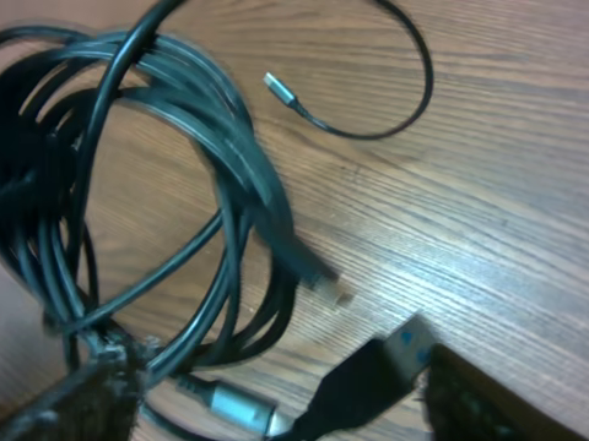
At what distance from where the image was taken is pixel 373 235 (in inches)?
12.33

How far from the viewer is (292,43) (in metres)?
0.383

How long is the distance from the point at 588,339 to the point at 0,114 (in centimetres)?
33.6

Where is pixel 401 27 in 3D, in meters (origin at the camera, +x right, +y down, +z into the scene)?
(0.098, -0.176, 0.360)

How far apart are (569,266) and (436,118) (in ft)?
0.484

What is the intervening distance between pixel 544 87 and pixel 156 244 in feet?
1.144

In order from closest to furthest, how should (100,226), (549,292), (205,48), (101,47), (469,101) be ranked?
(101,47) < (549,292) < (469,101) < (100,226) < (205,48)

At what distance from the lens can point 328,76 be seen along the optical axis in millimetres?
364

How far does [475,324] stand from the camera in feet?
0.917

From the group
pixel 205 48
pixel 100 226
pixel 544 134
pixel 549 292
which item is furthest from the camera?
pixel 205 48

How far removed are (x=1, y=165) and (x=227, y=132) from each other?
0.069m

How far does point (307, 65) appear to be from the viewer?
37.2 cm

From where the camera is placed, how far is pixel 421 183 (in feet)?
1.037

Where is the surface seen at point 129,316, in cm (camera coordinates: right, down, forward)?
(-14.3, 8.4, 34.3)

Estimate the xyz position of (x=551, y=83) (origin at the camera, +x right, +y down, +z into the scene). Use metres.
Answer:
(0.204, -0.108, 0.314)

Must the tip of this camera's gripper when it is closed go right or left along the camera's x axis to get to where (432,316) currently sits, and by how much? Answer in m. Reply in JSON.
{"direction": "right", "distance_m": 0.101}

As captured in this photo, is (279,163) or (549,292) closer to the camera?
(549,292)

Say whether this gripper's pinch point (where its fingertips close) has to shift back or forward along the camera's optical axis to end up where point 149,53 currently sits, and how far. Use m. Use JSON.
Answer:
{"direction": "forward", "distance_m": 0.023}

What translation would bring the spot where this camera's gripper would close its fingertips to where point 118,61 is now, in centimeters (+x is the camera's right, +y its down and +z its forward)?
(-5.0, -8.0, 1.9)

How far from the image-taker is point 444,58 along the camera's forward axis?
1.121 feet

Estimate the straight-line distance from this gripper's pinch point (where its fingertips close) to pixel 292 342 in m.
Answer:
0.218

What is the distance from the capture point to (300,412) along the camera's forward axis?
0.950 feet

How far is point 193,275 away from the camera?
0.340 metres

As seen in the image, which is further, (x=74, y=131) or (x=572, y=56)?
(x=572, y=56)

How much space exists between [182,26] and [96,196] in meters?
0.203

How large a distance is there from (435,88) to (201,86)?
27.0 cm

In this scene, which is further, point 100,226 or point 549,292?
point 100,226
